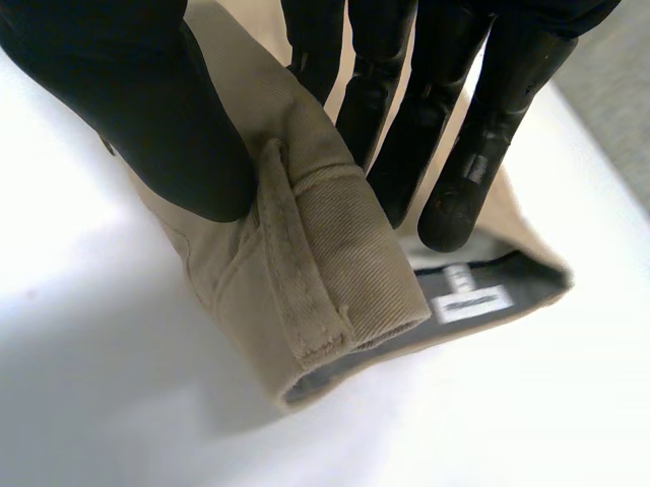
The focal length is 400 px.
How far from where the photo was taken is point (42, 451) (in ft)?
0.821

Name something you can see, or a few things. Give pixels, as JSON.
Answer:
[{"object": "waistband", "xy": [346, 293]}, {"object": "small white label", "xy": [470, 303]}]

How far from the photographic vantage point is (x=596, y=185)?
561mm

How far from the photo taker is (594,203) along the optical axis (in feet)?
1.767

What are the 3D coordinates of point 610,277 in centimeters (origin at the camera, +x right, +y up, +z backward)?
(35.3, -4.6, -48.3)

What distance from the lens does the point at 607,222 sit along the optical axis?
0.532 m

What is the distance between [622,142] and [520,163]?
0.712 feet

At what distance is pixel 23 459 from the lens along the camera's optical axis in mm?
248

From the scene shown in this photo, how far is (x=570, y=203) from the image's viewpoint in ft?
1.689

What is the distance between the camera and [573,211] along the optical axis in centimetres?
51.0

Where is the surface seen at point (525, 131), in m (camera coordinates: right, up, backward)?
(0.277, 0.148, -0.538)

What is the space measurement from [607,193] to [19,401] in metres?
0.699

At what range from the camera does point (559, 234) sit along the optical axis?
1.570 feet

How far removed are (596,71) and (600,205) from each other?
0.699 feet
